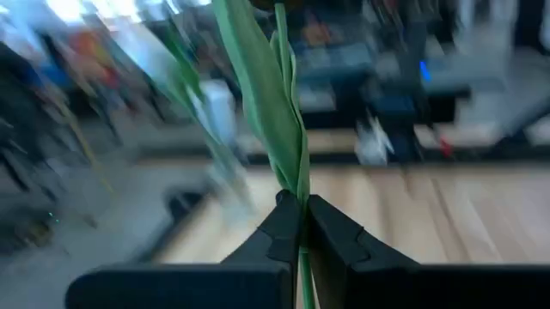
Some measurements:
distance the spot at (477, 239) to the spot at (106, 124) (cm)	443.0
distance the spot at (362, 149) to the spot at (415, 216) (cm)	20.1
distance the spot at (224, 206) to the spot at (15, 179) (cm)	332.2
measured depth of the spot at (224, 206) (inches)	18.0
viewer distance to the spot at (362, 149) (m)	0.570
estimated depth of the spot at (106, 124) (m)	3.854
